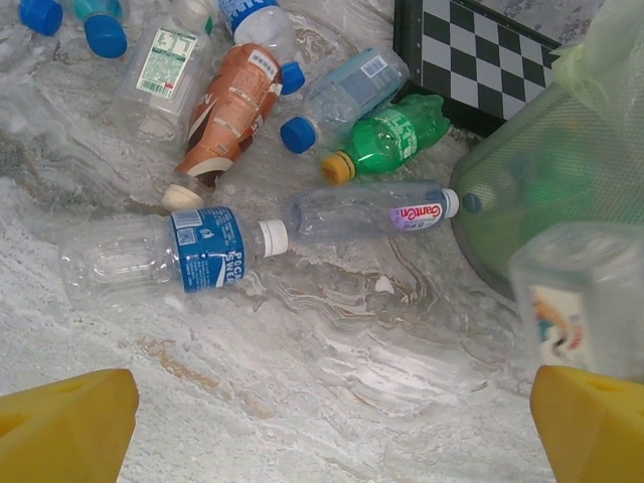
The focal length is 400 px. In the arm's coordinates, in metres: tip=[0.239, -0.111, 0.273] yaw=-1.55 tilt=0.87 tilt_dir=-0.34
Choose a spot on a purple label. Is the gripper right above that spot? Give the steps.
Purple label: at (417, 214)
Where the gripper would land: (209, 388)
Error right in the image ≈ 0.172 m
Error up in the image ≈ 0.157 m
Image right, in the arm's axes = (cos(yaw), sin(yaw)) = (cos(-1.55), sin(-1.55)) = (0.021, -1.000)
Image up, in the arm's axes = (-sin(yaw), cos(yaw)) = (1.000, 0.021)
Move = error right · image right + error up · image up = 0.172 · (0.021, -1.000) + 0.157 · (1.000, 0.021) = (0.161, -0.169) m
Target = tip + move = (0.239, -0.111) + (0.161, -0.169) = (0.400, -0.280) m
Length of the move = √(0.161² + (-0.169)²) = 0.233 m
Lined up (within 0.02 m)? 0.233 ≥ 0.02, so no
